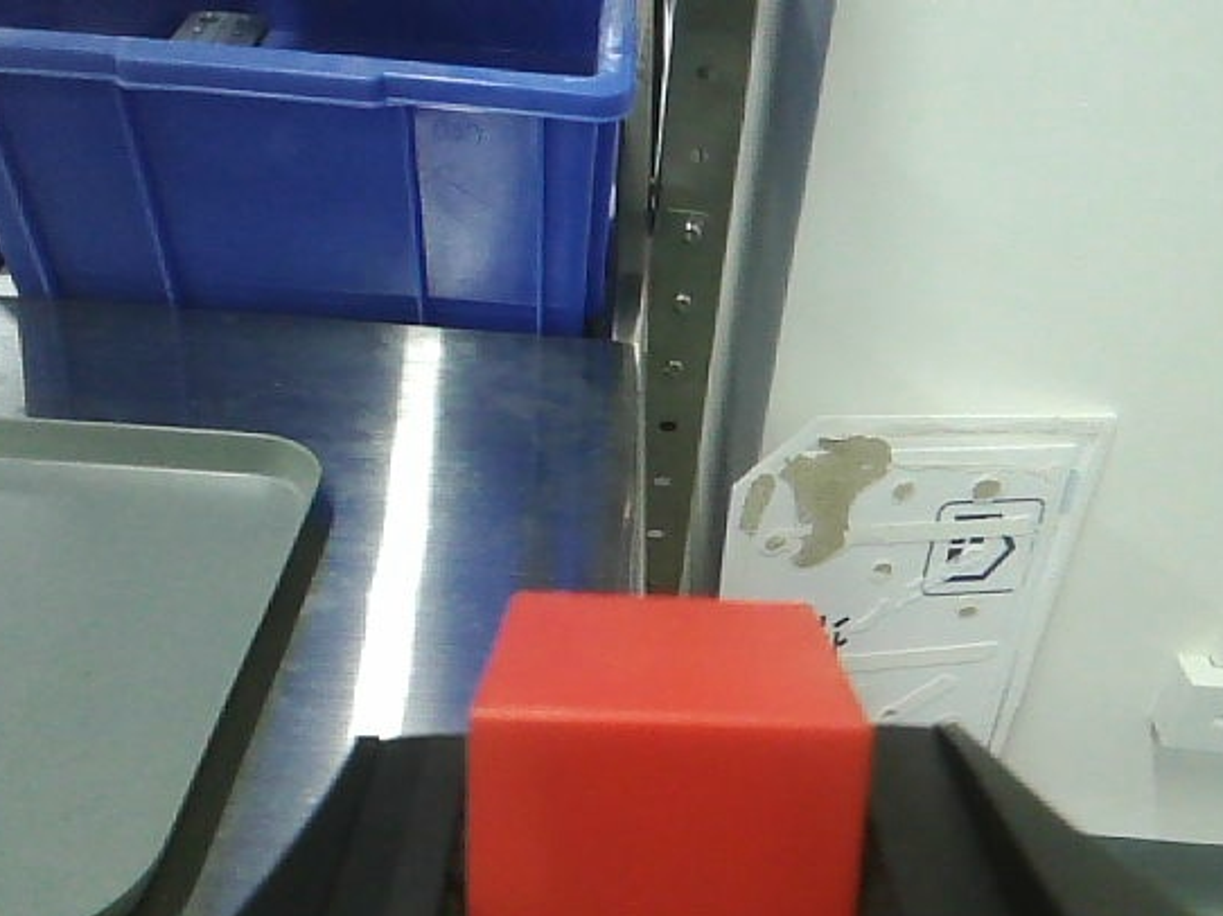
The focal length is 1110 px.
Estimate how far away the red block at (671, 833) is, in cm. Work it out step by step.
Real size ≈ 3.2 cm
Edge pixels: (469, 826), (861, 841)
Size in the image = √((861 − 469)² + (841 − 826)²) = 392 px
Distance from the camera = focal length × real size / size in the image = 1110 × 3.2 / 392 = 9.1 cm
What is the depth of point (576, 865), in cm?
9.2
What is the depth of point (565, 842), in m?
0.091
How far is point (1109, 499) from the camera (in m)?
0.941
